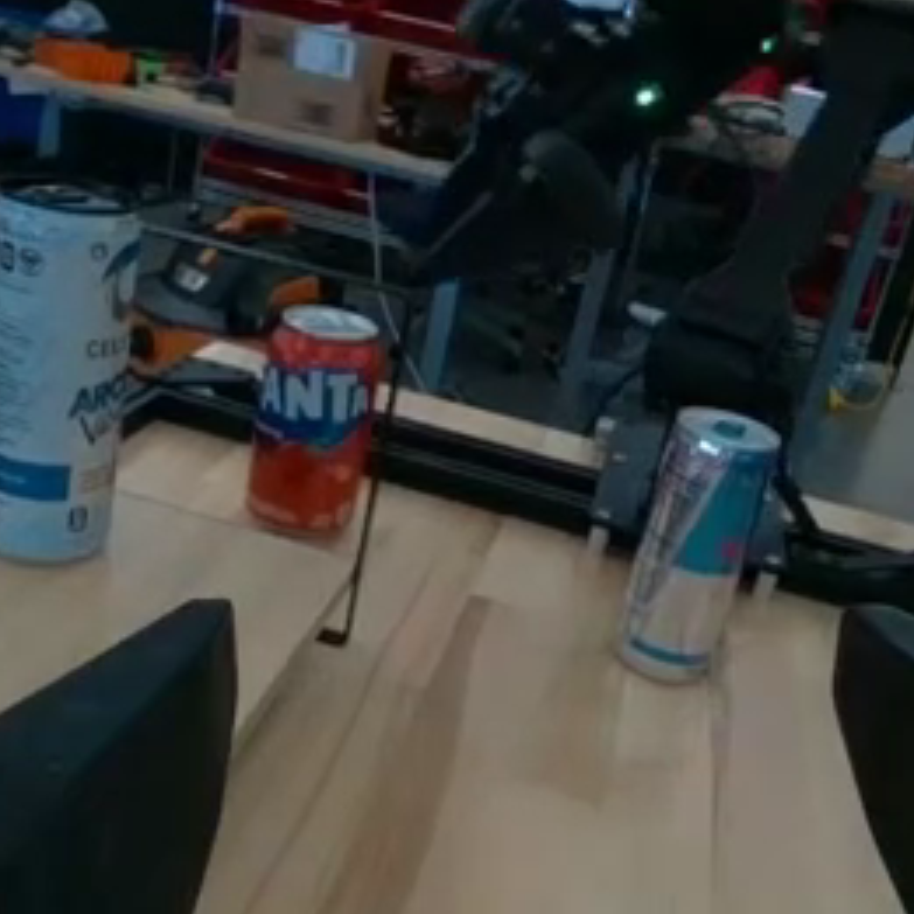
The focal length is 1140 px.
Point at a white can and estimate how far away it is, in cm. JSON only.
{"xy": [61, 229], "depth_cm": 43.3}
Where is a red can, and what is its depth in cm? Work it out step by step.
Pixel: (327, 365)
Endpoints: (256, 409), (370, 429)
Apparent span = sqrt((370 - 256)^2 + (429 - 409)^2) = 116 px
Physical span: about 6.5 cm
Distance = focal length * physical span / apparent span = 1140 * 6.5 / 116 = 63.9 cm
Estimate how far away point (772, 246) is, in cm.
69.3
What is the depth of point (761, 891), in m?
0.46
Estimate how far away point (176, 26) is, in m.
3.64
